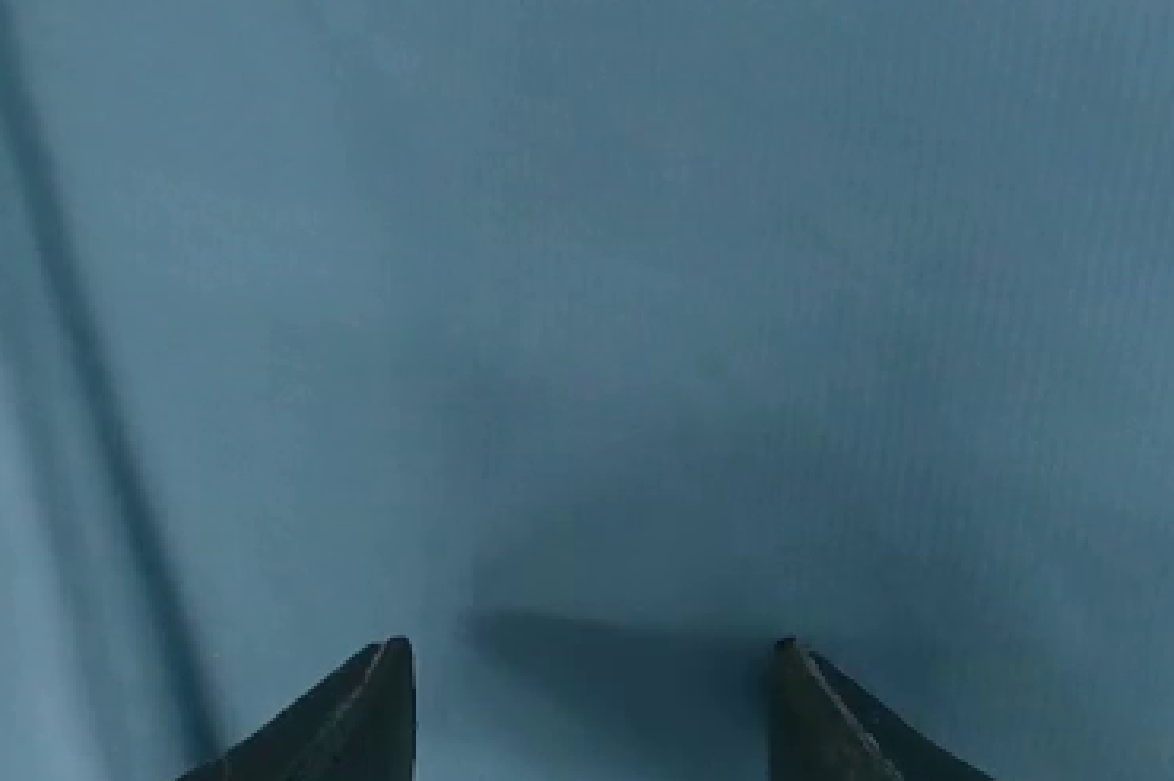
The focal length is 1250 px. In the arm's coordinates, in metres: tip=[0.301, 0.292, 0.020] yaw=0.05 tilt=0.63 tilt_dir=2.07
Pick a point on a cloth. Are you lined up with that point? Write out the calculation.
Cloth: at (598, 217)
Spot straight below the gripper: (606, 650)
Error right in the image ≈ 0.000 m
Error up in the image ≈ 0.052 m
Image right, in the arm's axes = (cos(yaw), sin(yaw)) = (cos(0.05), sin(0.05)) = (0.999, 0.050)
Image up, in the arm's axes = (-sin(yaw), cos(yaw)) = (-0.050, 0.999)
Move = error right × image right + error up × image up = 0.000 × (0.999, 0.050) + 0.052 × (-0.050, 0.999) = (-0.003, 0.052) m
Goal = tip + move = (0.301, 0.292) + (-0.003, 0.052) = (0.298, 0.344) m
Length of the move = √((-0.003)² + 0.052²) = 0.052 m
Lined up (within 0.02 m)? 0.052 ≥ 0.02, so no
